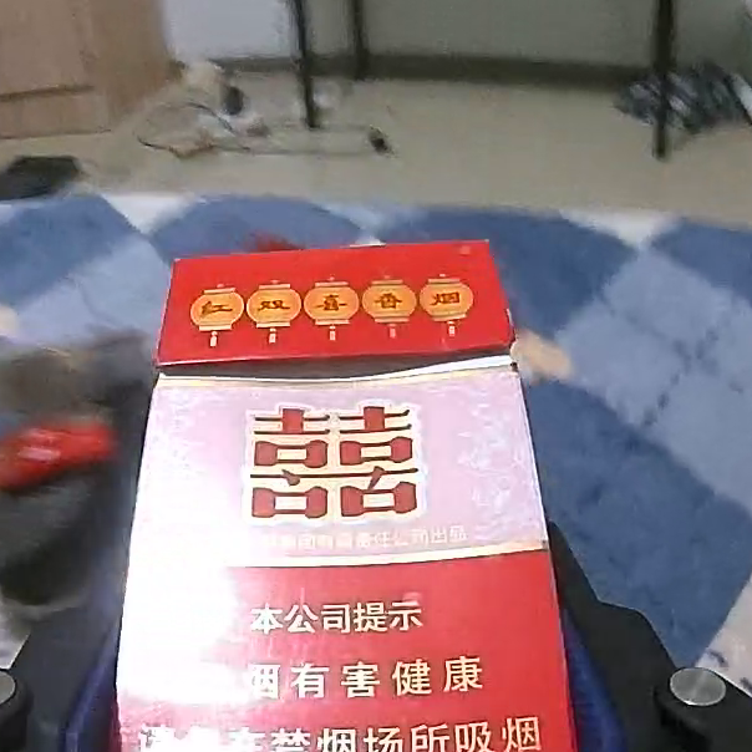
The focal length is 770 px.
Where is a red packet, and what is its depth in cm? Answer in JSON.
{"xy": [340, 608], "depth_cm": 9.0}
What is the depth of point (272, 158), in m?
1.698
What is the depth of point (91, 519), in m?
0.241
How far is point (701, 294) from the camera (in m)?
0.339
